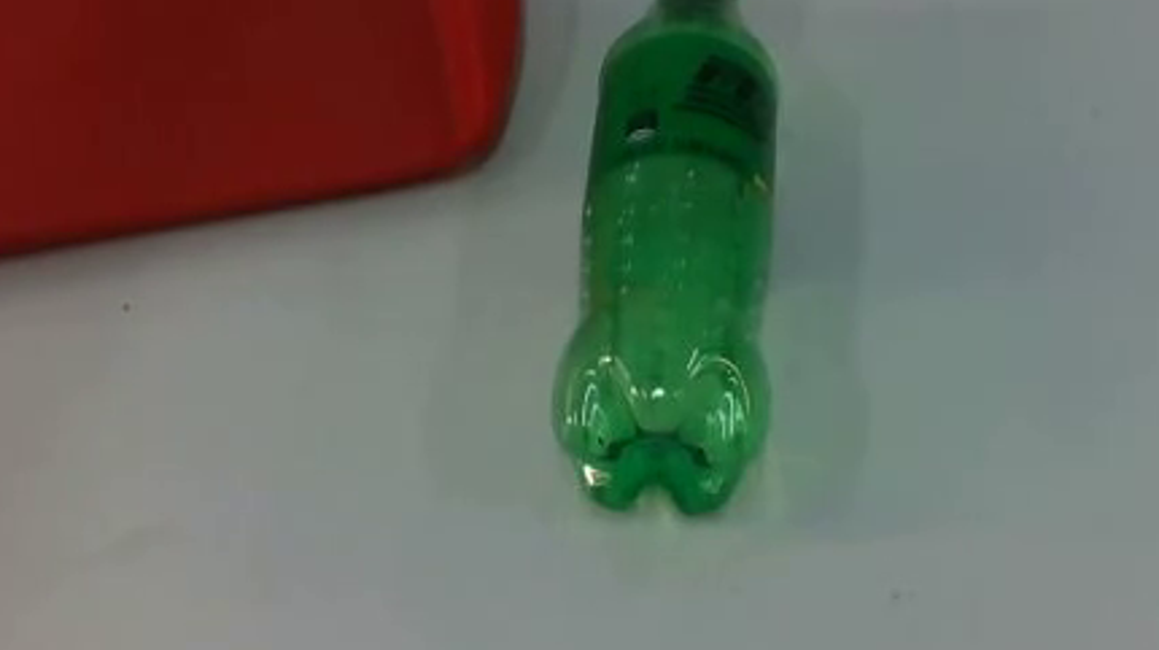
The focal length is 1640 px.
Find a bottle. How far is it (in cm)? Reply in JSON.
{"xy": [664, 376], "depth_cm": 45.4}
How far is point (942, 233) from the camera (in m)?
0.555
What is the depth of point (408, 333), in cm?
53.8
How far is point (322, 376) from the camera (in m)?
0.528
